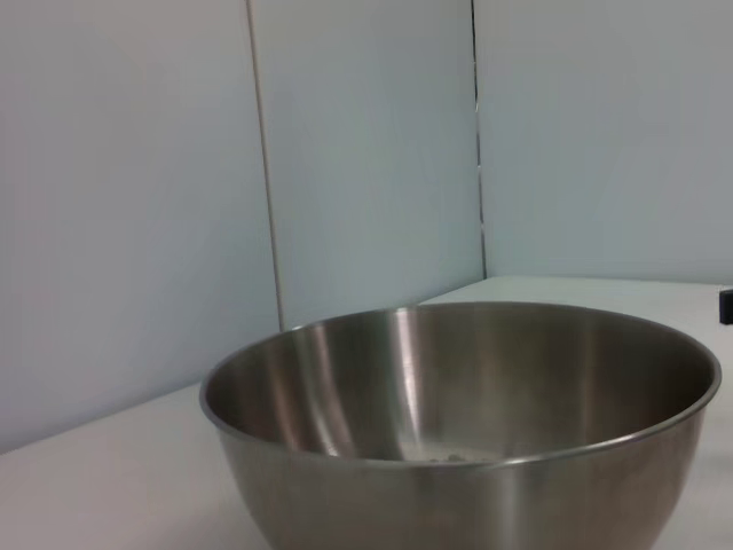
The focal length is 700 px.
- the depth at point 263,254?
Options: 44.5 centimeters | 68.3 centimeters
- 68.3 centimeters
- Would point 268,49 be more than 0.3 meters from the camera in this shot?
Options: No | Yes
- Yes
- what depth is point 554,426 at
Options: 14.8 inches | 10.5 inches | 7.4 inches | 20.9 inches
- 14.8 inches
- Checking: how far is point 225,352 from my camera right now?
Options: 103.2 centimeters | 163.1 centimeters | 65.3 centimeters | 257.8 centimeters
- 65.3 centimeters
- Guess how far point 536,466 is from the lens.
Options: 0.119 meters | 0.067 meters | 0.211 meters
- 0.211 meters
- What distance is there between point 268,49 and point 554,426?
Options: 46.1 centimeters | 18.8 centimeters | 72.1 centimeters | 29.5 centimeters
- 46.1 centimeters
